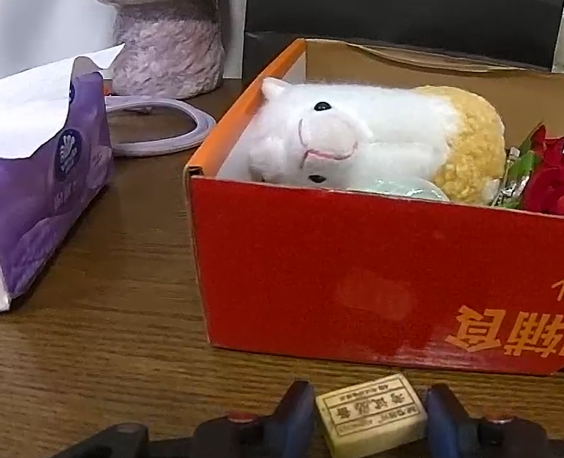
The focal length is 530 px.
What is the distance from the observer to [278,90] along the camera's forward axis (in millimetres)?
221

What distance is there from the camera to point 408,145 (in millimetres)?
205

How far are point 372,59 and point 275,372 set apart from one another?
23.8cm

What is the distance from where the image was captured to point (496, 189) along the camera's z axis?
223 mm

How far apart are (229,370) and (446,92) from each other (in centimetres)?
14.8

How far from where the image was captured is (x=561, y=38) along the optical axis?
0.44m

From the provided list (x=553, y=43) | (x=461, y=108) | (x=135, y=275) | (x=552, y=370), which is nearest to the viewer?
(x=552, y=370)

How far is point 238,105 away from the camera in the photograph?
213 mm

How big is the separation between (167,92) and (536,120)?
0.31 meters

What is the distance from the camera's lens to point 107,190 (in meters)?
0.31

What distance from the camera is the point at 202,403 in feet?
0.57

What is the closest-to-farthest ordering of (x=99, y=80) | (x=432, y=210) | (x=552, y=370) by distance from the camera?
1. (x=432, y=210)
2. (x=552, y=370)
3. (x=99, y=80)

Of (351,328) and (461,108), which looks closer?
(351,328)

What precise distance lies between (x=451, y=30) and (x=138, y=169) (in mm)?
262

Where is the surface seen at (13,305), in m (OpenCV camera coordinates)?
(-0.125, 0.032, 0.218)

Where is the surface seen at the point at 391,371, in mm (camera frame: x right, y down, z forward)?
(39, 51, 183)

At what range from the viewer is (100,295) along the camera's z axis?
0.741 ft

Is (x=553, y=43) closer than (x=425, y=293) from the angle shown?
No

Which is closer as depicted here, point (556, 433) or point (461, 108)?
point (556, 433)

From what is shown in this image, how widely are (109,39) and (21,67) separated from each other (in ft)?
0.45

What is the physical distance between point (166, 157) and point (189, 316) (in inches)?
6.68

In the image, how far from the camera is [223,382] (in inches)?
7.18

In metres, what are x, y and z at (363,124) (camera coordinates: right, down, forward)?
(0.030, -0.040, 0.198)
